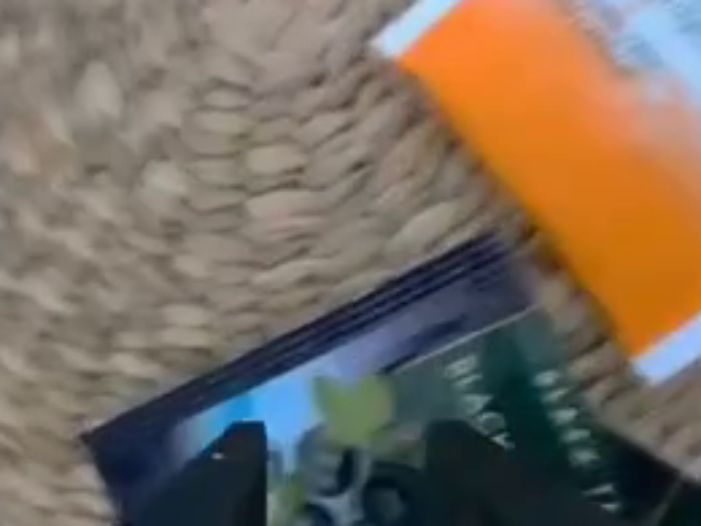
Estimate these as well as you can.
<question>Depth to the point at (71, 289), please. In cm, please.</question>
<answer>15.4 centimeters</answer>
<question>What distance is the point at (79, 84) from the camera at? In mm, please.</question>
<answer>161 millimeters</answer>
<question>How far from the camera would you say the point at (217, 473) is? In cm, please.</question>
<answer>8.4 centimeters</answer>
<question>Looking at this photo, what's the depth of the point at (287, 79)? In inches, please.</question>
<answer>5.8 inches</answer>
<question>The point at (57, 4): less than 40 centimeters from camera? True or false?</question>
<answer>True</answer>
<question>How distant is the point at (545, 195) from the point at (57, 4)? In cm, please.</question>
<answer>10.0 centimeters</answer>
